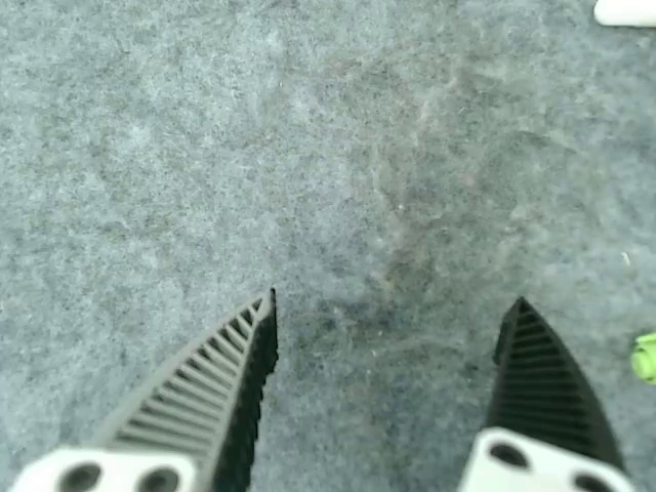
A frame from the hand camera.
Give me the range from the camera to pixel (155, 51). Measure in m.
Roughly 0.176 m.
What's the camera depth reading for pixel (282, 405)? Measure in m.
About 0.150 m from the camera.
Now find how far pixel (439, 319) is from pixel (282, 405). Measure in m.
0.058 m or so.
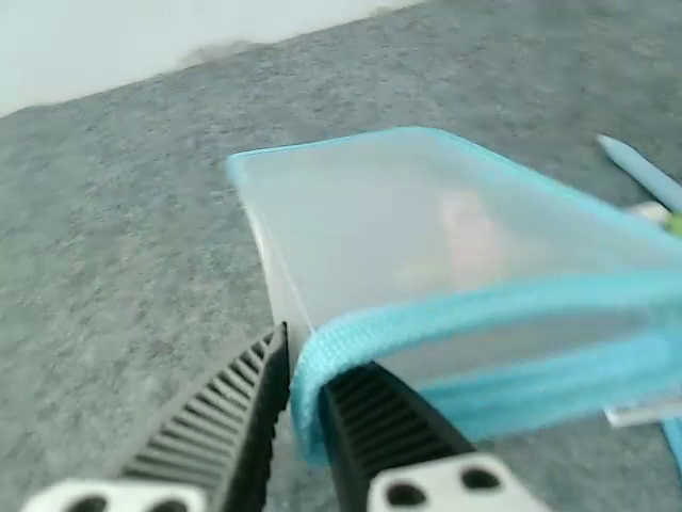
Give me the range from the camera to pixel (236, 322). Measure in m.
Roughly 0.257 m.
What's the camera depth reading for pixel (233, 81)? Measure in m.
About 0.407 m from the camera.
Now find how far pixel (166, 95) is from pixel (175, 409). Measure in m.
0.363 m or so.
